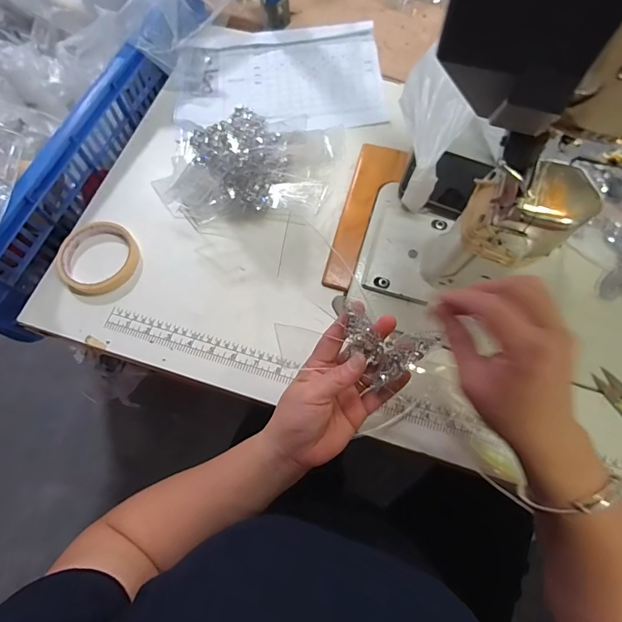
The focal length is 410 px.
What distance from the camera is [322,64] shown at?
0.594 m

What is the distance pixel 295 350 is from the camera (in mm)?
439

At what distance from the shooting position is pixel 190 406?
3.733ft

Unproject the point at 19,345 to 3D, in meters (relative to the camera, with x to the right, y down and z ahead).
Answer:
(-0.871, 0.102, 1.209)

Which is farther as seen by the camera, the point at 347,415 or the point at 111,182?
the point at 111,182

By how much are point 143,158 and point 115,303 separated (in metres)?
0.211

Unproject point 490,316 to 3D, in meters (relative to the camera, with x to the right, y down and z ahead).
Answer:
(0.111, 0.003, 0.251)

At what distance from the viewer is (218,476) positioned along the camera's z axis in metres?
0.369

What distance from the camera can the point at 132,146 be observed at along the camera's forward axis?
0.552 meters

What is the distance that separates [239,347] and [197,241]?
0.148 metres

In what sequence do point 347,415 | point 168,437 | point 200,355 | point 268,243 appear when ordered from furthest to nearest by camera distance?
point 168,437 → point 268,243 → point 200,355 → point 347,415

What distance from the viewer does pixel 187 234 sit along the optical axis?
0.497 meters

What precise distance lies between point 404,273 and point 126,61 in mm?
456

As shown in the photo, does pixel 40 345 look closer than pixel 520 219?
No

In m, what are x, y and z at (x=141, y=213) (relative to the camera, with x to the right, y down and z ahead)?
(-0.213, -0.123, 0.508)

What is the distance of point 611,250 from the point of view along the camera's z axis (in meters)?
0.439

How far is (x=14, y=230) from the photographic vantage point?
46.3 centimetres

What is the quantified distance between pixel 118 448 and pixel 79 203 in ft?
2.718

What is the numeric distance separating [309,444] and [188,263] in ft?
0.869

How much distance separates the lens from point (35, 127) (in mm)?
537

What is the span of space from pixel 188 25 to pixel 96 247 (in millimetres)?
347

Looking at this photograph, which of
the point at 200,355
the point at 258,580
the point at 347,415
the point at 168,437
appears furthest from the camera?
the point at 168,437
